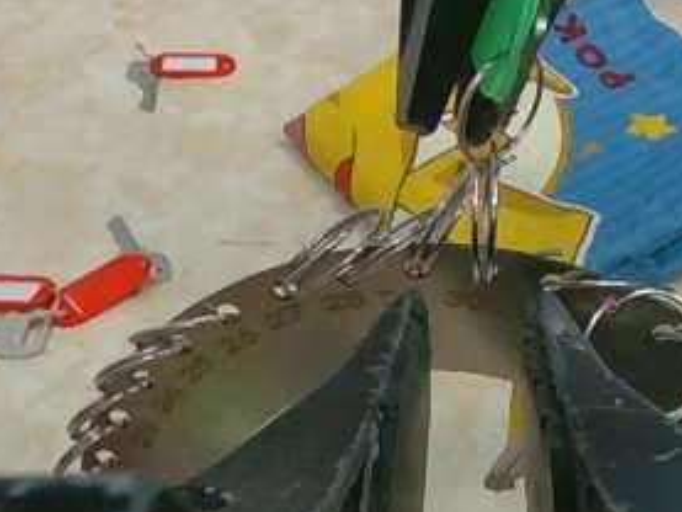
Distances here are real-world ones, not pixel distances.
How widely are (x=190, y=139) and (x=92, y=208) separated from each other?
0.229ft

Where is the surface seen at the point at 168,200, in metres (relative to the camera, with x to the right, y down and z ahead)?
(-0.083, -0.028, 0.484)

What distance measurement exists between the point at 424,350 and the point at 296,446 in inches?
1.63

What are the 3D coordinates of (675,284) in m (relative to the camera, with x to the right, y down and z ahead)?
(0.153, 0.013, 0.428)

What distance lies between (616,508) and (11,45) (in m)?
0.592

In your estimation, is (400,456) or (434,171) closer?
(400,456)

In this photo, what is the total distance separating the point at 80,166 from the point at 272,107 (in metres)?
0.107

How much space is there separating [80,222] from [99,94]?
115mm

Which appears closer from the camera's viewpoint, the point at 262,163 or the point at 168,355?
the point at 168,355

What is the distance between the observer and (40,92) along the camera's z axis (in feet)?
1.842

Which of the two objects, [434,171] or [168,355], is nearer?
[168,355]

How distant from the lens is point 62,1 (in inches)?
25.34

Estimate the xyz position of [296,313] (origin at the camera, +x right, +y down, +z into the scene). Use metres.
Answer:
(-0.008, 0.011, 0.192)

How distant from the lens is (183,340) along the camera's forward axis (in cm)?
19.5

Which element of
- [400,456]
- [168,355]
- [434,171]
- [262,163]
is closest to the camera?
[400,456]

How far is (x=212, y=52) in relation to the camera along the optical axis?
591 millimetres

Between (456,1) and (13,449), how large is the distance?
286 millimetres

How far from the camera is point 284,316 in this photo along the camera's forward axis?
192mm

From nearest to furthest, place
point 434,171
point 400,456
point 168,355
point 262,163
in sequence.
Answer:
point 400,456 → point 168,355 → point 434,171 → point 262,163

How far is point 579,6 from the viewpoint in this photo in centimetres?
55.0

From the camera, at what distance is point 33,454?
0.373 m

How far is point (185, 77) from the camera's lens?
571 millimetres

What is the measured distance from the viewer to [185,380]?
19.5cm
